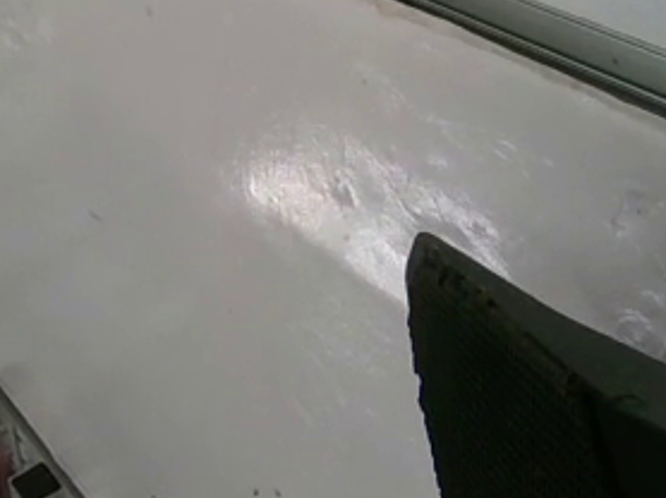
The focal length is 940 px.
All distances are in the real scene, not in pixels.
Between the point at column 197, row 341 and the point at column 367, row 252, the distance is 14.9 centimetres.
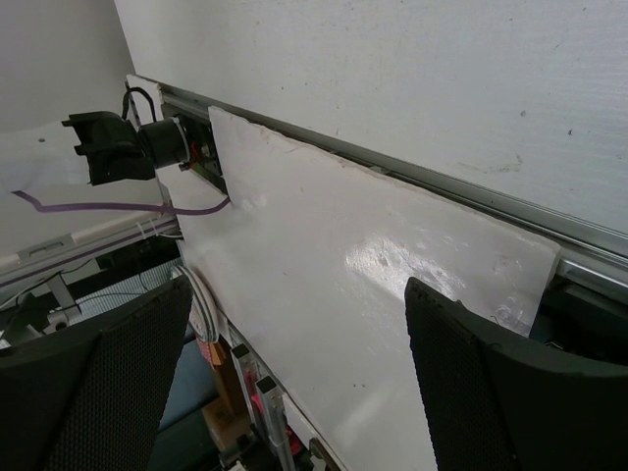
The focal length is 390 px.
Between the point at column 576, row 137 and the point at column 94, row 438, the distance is 19.2 centimetres.
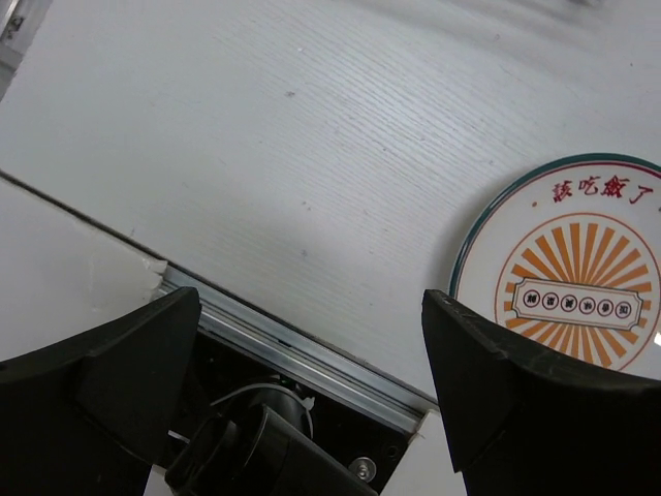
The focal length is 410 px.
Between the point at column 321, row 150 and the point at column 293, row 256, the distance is 7.3 centimetres.
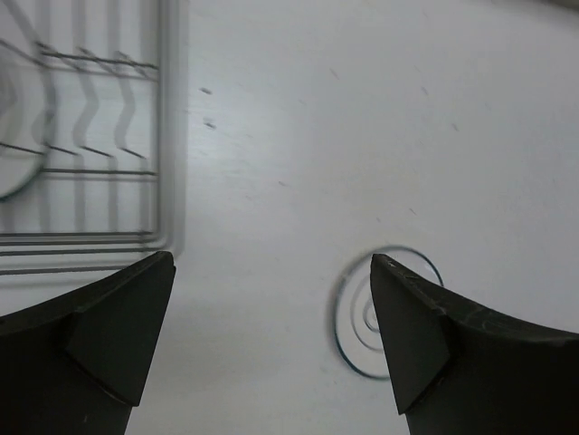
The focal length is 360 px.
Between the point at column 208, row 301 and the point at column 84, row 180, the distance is 18.6 centimetres.
